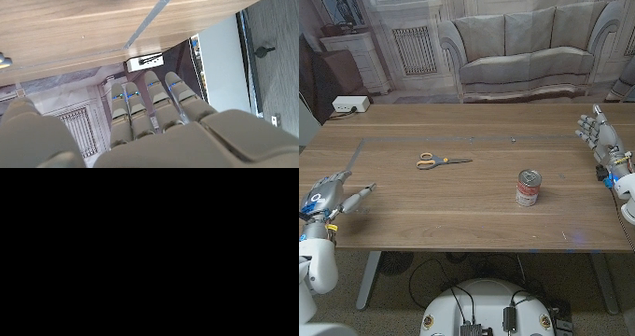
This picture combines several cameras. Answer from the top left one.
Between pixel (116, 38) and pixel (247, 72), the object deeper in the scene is pixel (247, 72).
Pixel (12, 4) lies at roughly 15.6 centimetres from the camera.
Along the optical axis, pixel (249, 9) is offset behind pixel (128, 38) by 138.2 centimetres.
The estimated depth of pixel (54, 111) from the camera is 65.2 centimetres.
